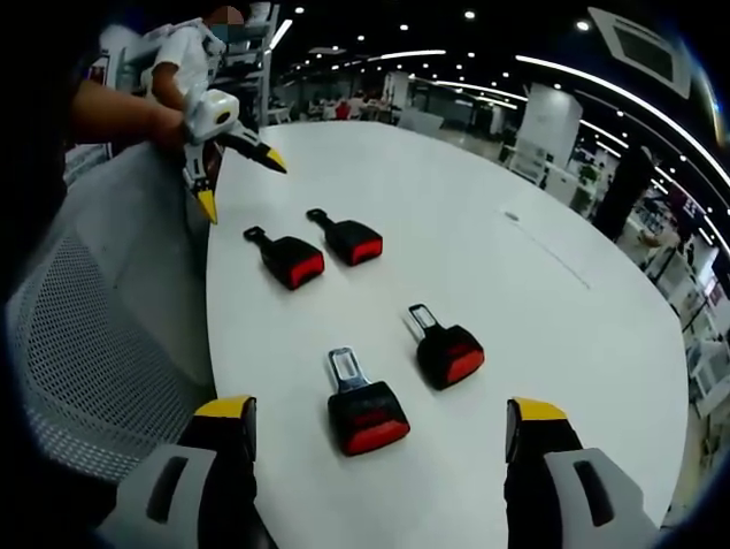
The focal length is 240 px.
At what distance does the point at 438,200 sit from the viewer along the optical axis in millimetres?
509

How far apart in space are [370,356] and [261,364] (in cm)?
10.2

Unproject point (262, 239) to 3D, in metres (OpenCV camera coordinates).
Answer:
(-0.146, -0.050, 0.325)

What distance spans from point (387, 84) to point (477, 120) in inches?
88.53

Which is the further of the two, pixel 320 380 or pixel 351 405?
pixel 320 380

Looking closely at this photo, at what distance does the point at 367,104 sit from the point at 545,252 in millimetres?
5387

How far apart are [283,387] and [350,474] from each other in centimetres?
9.1

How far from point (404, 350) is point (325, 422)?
10.1 cm

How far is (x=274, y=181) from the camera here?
1.701 feet

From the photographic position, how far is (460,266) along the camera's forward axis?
334 millimetres

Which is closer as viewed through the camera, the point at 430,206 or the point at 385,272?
the point at 385,272

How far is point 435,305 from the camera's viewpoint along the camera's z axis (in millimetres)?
272

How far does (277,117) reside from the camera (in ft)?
12.85

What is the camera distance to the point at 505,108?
386.3 cm

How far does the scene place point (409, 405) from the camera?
0.18 m

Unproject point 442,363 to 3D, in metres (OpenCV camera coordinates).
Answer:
(0.065, 0.075, 0.190)

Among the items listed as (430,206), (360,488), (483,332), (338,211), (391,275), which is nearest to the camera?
(360,488)

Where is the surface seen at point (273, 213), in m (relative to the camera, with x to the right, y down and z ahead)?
(-0.161, -0.107, 0.397)

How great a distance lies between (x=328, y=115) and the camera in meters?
4.55

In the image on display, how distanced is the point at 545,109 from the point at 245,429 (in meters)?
5.67

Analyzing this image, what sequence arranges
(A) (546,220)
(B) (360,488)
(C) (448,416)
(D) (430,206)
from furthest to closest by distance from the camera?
(A) (546,220) → (D) (430,206) → (C) (448,416) → (B) (360,488)

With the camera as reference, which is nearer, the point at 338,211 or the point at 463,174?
the point at 338,211

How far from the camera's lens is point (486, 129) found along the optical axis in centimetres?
434.5
